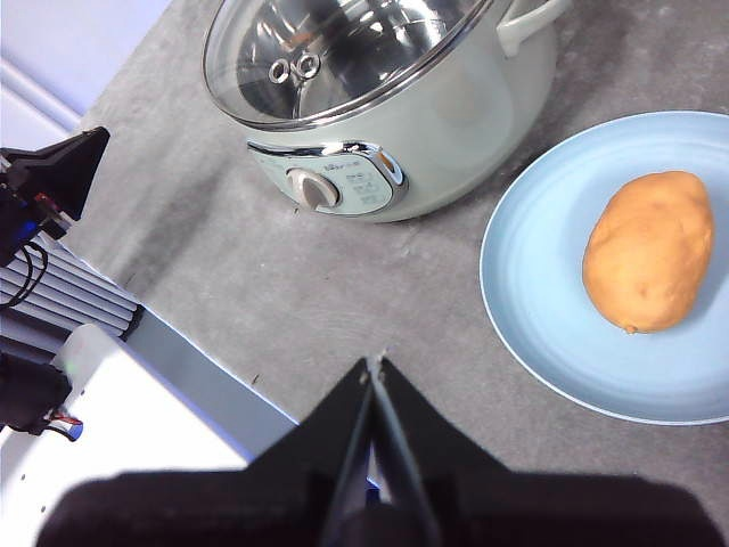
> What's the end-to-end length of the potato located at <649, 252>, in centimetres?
Best guess, 9.1 centimetres.
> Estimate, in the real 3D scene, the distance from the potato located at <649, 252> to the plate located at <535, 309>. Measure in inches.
Around 3.3 inches.
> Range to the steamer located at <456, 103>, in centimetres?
It's about 31.4 centimetres away.
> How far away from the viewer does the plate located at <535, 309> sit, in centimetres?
That's 33.6 centimetres.
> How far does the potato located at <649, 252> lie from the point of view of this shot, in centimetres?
Maybe 26.7 centimetres.
